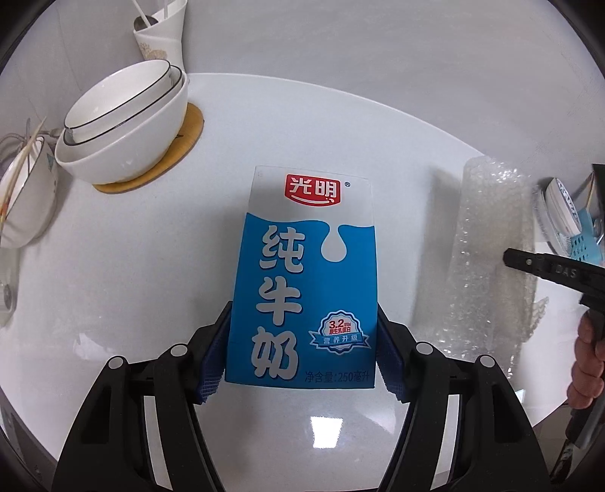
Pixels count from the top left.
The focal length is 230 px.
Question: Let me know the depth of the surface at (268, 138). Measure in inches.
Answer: 10

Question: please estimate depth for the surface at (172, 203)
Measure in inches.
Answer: 8

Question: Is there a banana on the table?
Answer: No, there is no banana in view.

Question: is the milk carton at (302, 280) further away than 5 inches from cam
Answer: no

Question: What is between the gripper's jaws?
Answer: It is a blue and white carton with Chinese writing on it.

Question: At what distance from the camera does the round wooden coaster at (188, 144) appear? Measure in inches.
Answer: 9

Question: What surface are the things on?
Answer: A glossy white tabletop.

